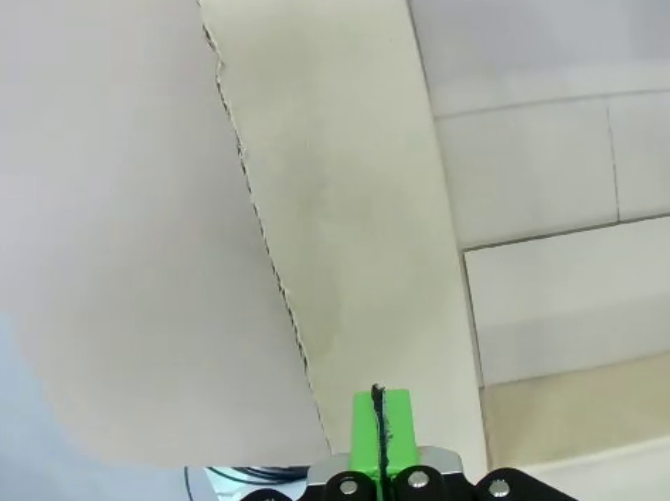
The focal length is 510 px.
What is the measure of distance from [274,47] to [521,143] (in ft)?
0.655

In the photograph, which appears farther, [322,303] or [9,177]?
[9,177]

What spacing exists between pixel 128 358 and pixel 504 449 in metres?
0.351

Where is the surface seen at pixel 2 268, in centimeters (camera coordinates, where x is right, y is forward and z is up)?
(-34.8, 45.9, -1.5)

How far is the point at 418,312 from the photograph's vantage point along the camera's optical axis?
26.0 centimetres

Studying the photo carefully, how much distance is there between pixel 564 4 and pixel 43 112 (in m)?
0.423

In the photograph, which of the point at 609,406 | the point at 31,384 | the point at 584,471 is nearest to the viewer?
the point at 584,471

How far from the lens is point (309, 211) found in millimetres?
234

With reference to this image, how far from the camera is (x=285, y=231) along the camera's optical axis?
0.234m

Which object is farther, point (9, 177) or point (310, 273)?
point (9, 177)

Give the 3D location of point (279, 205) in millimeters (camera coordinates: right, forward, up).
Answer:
(-25, 230, 20)

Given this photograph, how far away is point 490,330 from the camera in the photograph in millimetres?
386

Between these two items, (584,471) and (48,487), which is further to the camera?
(48,487)

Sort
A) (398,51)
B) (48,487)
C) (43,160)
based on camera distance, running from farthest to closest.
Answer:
1. (48,487)
2. (43,160)
3. (398,51)

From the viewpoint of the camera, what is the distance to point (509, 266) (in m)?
0.364

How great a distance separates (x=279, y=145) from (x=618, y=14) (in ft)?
0.842

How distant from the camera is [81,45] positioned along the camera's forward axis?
1.192 feet

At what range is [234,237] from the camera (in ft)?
1.307

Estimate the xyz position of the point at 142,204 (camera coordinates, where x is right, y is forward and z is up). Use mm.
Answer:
(-159, 403, 39)

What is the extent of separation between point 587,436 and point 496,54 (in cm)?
27.3

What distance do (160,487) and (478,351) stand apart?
1854 millimetres

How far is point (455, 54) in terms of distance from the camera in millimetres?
322

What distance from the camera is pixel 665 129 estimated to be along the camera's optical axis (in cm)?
31.0
